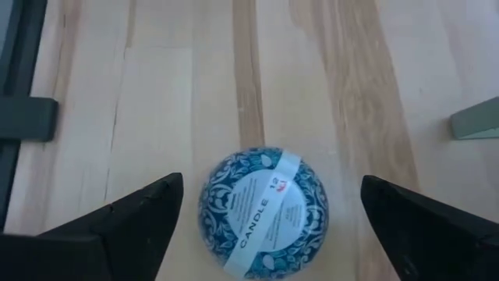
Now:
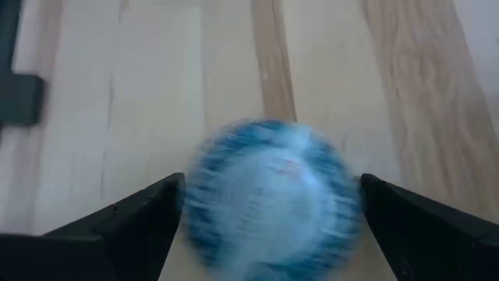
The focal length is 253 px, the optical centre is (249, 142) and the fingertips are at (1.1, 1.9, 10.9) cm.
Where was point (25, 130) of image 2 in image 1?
[40, 146]
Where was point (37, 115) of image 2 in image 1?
[51, 133]
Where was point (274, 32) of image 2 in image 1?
[251, 74]
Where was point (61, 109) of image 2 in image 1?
[72, 129]
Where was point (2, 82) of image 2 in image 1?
[24, 104]
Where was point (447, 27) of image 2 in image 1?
[385, 75]
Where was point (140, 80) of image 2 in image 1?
[140, 107]
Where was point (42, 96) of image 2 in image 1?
[57, 117]
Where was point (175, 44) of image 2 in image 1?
[169, 80]
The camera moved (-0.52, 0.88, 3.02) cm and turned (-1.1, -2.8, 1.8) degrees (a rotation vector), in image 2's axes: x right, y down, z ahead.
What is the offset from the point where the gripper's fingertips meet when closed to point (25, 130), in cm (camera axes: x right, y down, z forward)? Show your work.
In image 1: (40, 146)
Lens distortion: small
Without the rotation = (40, 146) rotated by (1.1, 2.8, -1.8) degrees = (60, 147)
Disparity in x = 60 − 25 = 35 px
Pixels from centre = 60 − 249 = -189 px
Depth = (focal length × move right − pixels from centre × move ahead) / disparity = (253 × (-0.52) − (-189) × 3.02) / 35 = (-131.56 − (-570.78)) / 35 = 439.22 / 35 = 12.5 cm
Right of the camera = (x − centre x) × depth / focal length = (25 − 249) × 12.5 / 253 = -11.1 cm
Down from the camera = (y − centre y) × depth / focal length = (130 − 142) × 12.5 / 253 = -0.6 cm
From the fingertips = (right, down, depth) − fingertips = (-11.1, -0.6, 12.5) − (1.1, 1.9, 10.9) = (-12.2, -2.5, 1.6) cm
Would closing now pinch that exact spot? no
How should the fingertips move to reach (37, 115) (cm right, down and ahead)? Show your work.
In image 1: (51, 133)
Lens distortion: small
Without the rotation = (51, 133) rotated by (1.1, 2.8, -1.8) degrees = (70, 134)
Disparity in x = 70 − 37 = 33 px
Pixels from centre = 70 − 249 = -179 px
Depth = (focal length × move right − pixels from centre × move ahead) / disparity = (253 × (-0.52) − (-179) × 3.02) / 33 = (-131.56 − (-540.58)) / 33 = 409.02 / 33 = 12.4 cm
Right of the camera ≈ -10.6 cm
Down from the camera ≈ -1.3 cm
From the fingertips = (right, down, depth) − fingertips = (-10.6, -1.3, 12.4) − (1.1, 1.9, 10.9) = (-11.7, -3.2, 1.5) cm
Would closing now pinch that exact spot? no
